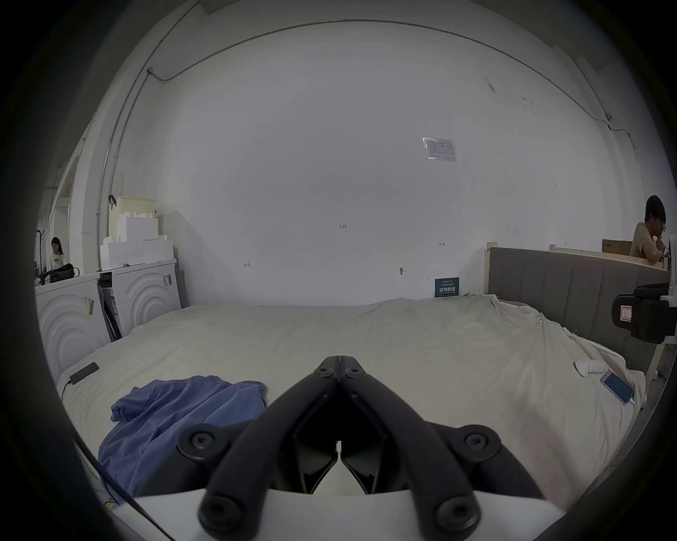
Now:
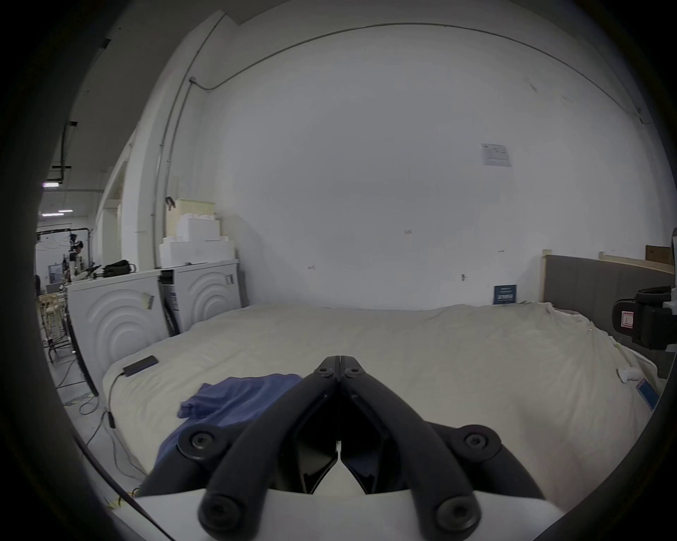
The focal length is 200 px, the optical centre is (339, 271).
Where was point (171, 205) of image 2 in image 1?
[113, 203]
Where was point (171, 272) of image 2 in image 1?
[110, 274]
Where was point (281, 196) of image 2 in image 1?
[218, 192]
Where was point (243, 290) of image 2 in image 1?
[183, 290]
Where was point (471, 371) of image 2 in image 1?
[400, 370]
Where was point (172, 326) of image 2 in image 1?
[113, 331]
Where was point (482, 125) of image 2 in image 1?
[428, 119]
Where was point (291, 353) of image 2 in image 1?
[217, 354]
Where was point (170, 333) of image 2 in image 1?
[112, 338]
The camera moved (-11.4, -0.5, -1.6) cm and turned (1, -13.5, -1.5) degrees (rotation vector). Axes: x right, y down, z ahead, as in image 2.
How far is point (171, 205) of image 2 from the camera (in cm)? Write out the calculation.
In image 1: (113, 203)
Lens distortion: too large to triangulate
Depth by eye ≈ 110.8 cm
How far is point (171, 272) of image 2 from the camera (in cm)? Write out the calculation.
In image 1: (110, 274)
Lens distortion: too large to triangulate
Depth by eye ≈ 88.4 cm
